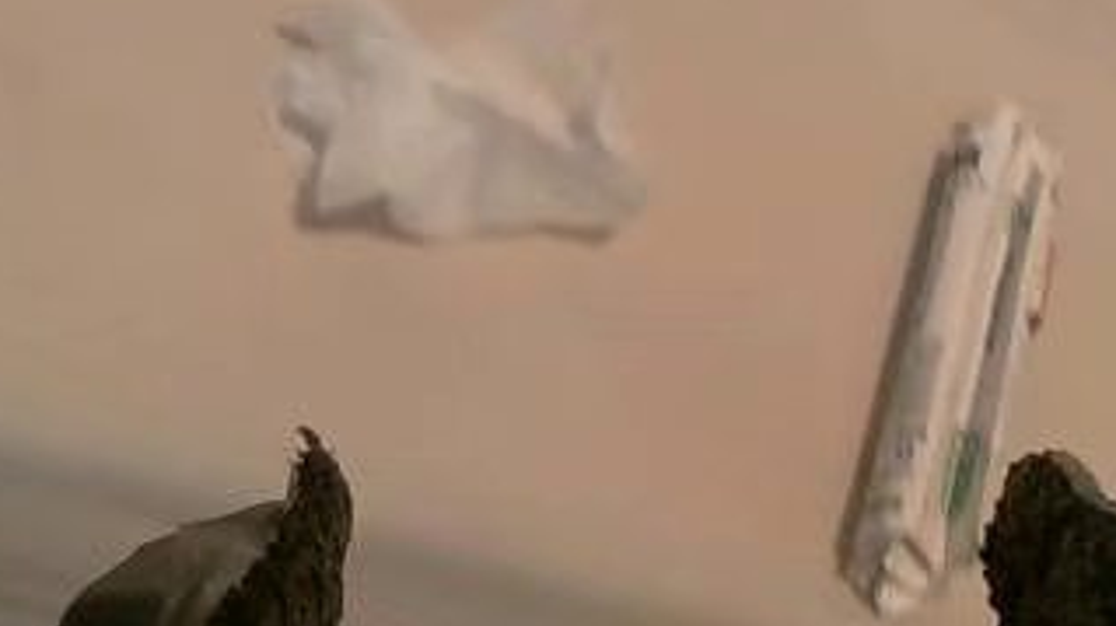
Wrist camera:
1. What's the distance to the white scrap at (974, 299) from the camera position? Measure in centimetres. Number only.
34
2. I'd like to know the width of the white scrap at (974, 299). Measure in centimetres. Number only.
3
